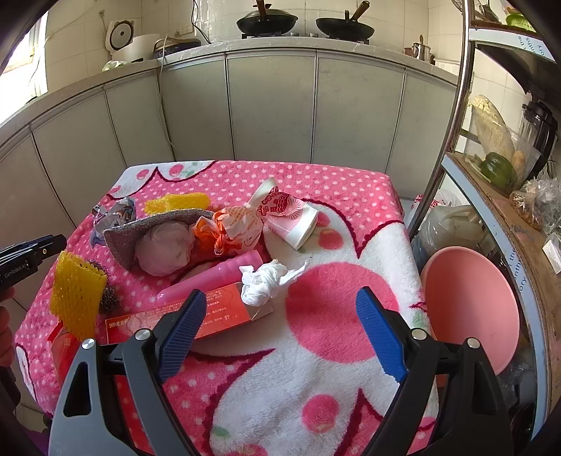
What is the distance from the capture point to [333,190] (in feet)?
1.017

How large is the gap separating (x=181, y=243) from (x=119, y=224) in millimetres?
106

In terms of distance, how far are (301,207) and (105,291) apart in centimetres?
22.8

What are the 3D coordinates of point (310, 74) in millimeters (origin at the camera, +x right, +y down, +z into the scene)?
(123, -664, 735)

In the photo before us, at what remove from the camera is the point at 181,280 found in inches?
8.26

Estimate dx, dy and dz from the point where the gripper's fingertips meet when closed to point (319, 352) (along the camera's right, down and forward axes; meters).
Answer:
(0.031, 0.064, 0.028)

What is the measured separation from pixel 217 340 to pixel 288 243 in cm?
13.0

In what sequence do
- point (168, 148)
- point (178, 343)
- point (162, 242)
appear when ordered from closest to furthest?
1. point (178, 343)
2. point (162, 242)
3. point (168, 148)

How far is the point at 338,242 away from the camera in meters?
0.247

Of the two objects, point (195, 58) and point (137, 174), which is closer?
point (137, 174)

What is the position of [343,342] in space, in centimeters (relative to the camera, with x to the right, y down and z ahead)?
(5.3, 9.5, 16.3)

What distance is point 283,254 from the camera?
0.235 metres

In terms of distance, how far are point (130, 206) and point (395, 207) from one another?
1.215 feet

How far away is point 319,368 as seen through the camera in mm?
147

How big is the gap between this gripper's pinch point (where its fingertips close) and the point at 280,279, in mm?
31

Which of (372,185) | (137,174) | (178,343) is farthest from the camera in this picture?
(137,174)

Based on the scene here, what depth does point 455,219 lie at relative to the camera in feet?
1.500

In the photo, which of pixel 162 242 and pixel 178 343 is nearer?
pixel 178 343

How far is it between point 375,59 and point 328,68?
0.214 metres

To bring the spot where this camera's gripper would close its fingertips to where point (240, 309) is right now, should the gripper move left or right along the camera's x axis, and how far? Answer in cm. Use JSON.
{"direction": "left", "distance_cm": 3.4}

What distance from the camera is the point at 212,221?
20.7 cm

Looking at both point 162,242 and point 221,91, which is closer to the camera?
point 162,242

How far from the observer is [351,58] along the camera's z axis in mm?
648

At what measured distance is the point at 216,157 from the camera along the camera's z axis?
1.089 meters

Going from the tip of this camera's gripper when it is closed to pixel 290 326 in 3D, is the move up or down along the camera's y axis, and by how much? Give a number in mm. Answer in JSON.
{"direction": "down", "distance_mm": 46}

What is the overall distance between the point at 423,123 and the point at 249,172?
94.7 cm

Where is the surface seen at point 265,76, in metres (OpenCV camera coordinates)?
(-0.067, -0.672, 0.764)
